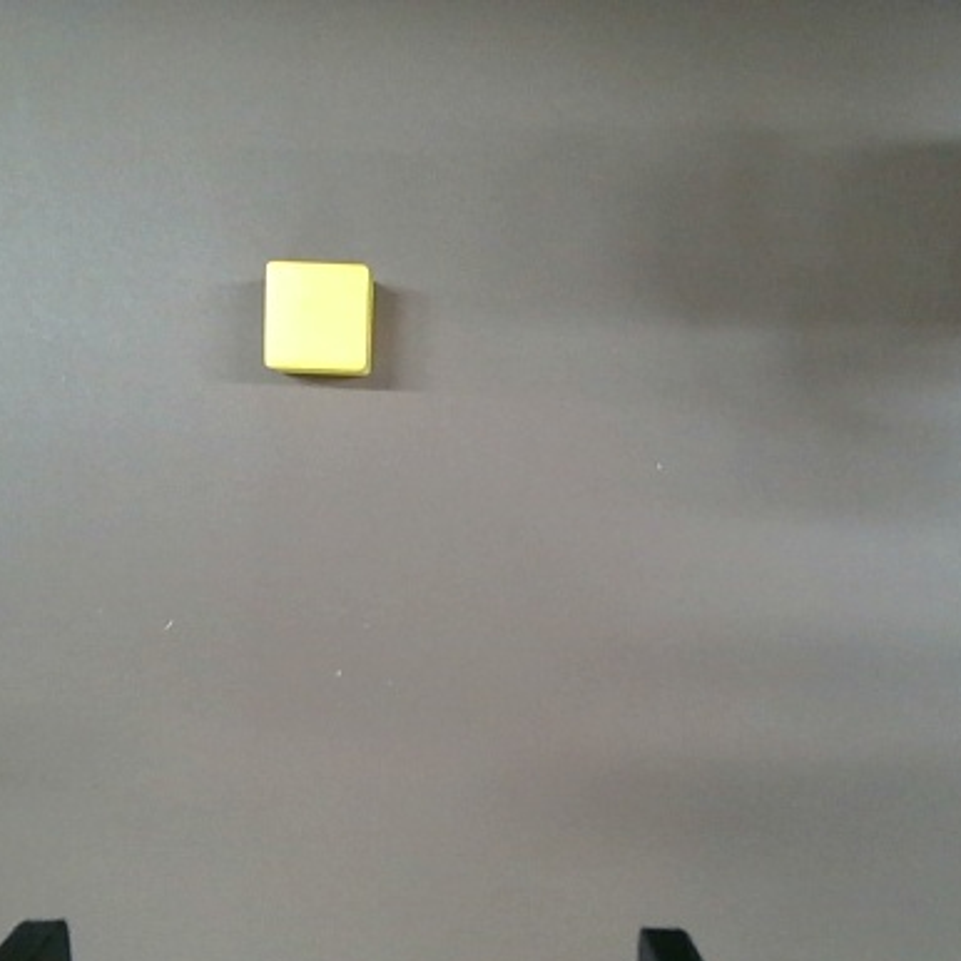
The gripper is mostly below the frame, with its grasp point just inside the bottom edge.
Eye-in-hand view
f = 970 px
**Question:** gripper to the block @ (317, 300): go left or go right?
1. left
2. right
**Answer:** 1.

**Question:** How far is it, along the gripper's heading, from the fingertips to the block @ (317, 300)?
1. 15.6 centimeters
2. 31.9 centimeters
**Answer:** 2.

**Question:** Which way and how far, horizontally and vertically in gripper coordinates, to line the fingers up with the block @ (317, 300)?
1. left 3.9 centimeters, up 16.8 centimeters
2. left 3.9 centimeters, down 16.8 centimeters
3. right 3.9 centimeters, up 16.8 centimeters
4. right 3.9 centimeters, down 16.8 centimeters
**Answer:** 1.

